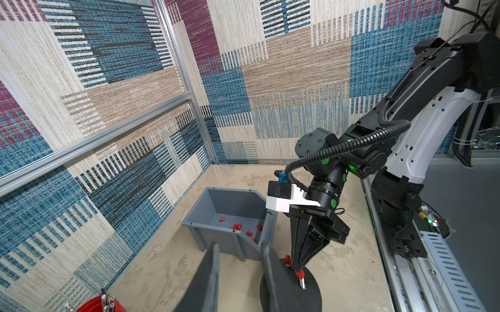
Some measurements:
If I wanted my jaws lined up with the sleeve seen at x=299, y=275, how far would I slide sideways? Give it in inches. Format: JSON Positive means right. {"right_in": 4.1}
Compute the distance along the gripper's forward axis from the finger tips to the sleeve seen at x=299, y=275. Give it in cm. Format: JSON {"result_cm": 12.4}
